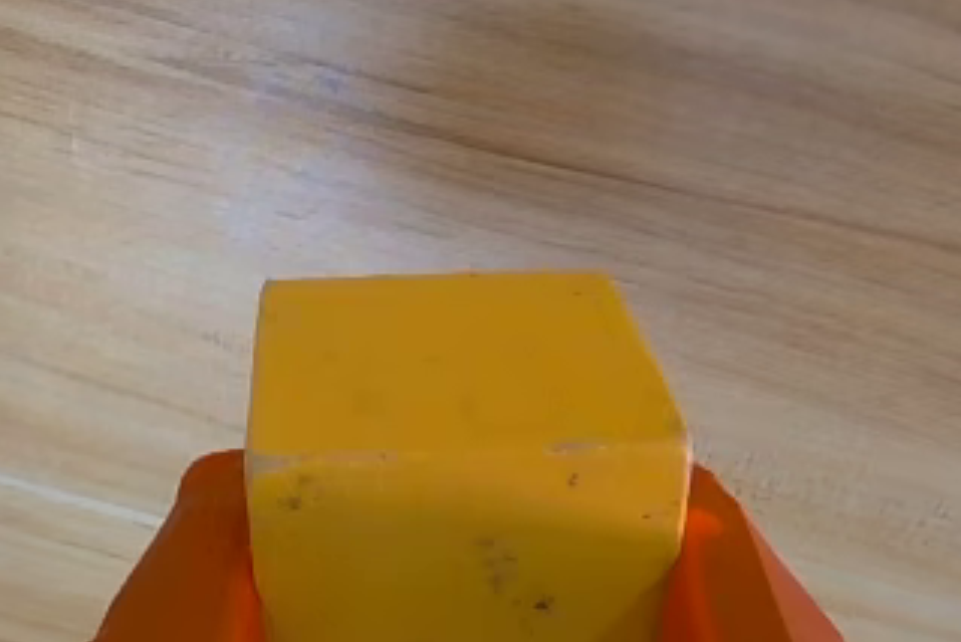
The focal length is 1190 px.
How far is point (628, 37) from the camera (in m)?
0.20
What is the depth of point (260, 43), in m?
0.21
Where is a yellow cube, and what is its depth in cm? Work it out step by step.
Position in the image: (468, 459)
Edges: (251, 513), (682, 513)
Span in pixels = 682 − 251 = 431 px
Actual span ≈ 4.4 cm
Depth = focal length × actual span / span in pixels = 1190 × 4.4 / 431 = 12.1 cm
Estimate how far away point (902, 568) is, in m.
0.25
